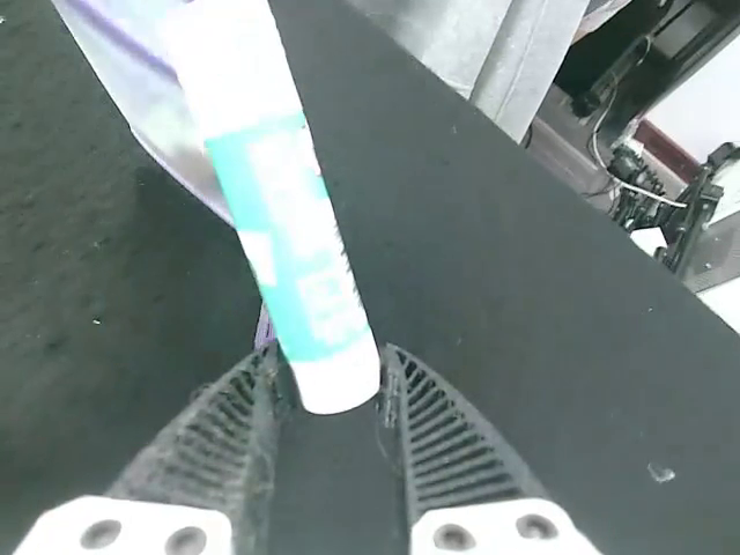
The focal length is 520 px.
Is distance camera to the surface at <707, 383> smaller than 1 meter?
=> yes
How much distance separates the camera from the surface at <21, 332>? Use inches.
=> About 12.1 inches.
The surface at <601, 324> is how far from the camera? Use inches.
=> About 16.5 inches.
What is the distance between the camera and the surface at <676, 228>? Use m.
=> 1.184 meters from the camera.
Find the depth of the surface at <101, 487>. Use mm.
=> Roughly 289 millimeters from the viewpoint.
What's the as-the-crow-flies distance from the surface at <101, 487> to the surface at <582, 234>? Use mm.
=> ~398 millimeters
